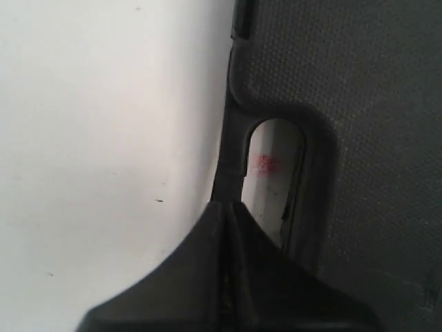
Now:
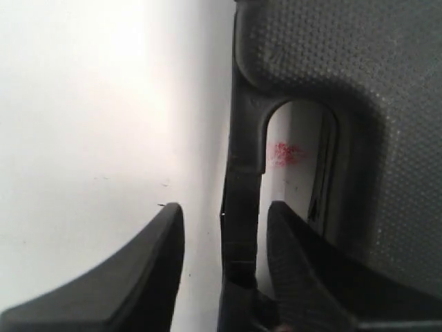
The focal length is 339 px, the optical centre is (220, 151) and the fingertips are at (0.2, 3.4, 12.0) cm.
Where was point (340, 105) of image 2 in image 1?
[304, 125]
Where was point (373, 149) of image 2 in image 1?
[328, 161]
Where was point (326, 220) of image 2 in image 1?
[292, 219]
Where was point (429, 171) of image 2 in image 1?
[369, 181]
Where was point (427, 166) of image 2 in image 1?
[368, 177]
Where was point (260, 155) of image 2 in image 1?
[243, 161]
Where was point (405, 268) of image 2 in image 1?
[349, 258]
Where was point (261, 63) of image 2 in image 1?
[245, 89]
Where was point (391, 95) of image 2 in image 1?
[342, 120]
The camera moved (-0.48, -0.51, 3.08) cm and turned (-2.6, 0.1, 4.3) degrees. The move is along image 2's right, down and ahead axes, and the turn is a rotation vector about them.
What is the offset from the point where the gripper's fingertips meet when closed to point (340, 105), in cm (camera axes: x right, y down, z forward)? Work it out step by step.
Same point in image 1: (304, 125)
Lens distortion: small
Without the rotation = (304, 125) rotated by (2.6, -0.1, -4.3) degrees = (301, 103)
Parallax in x = 301 - 340 = -39 px
Pixels from centre = 301 - 220 = 81 px
Depth = (focal length * move right - pixels from centre * move ahead) / parallax = (339 * (-0.48) - 81 * 3.08) / (-39) = (-162.72 - 249.48) / (-39) = -412.2 / (-39) = 10.6 cm
Right of the camera = (x - centre x) * depth / focal length = (340 - 220) * 10.6 / 339 = 3.8 cm
Down from the camera = (y - centre y) * depth / focal length = (105 - 151) * 10.6 / 339 = -1.4 cm
Offset = (right, down, depth) - fingertips = (3.8, -1.4, 10.6) - (0.2, 3.4, 12.0) = (3.6, -4.8, -1.4) cm
If I closed now, would that point be between the fingertips? no
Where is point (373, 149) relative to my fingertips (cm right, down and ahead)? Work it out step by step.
Same point in image 1: (328, 161)
Lens distortion: small
Without the rotation = (328, 161) rotated by (2.6, -0.1, -4.3) degrees = (327, 138)
Parallax in x = 327 - 373 = -46 px
Pixels from centre = 327 - 220 = 107 px
Depth = (focal length * move right - pixels from centre * move ahead) / parallax = (339 * (-0.48) - 107 * 3.08) / (-46) = (-162.72 - 329.56) / (-46) = -492.28 / (-46) = 10.7 cm
Right of the camera = (x - centre x) * depth / focal length = (373 - 220) * 10.7 / 339 = 4.8 cm
Down from the camera = (y - centre y) * depth / focal length = (149 - 151) * 10.7 / 339 = -0.1 cm
Offset = (right, down, depth) - fingertips = (4.8, -0.1, 10.7) - (0.2, 3.4, 12.0) = (4.6, -3.5, -1.3) cm
If I closed now, would that point be between the fingertips? no
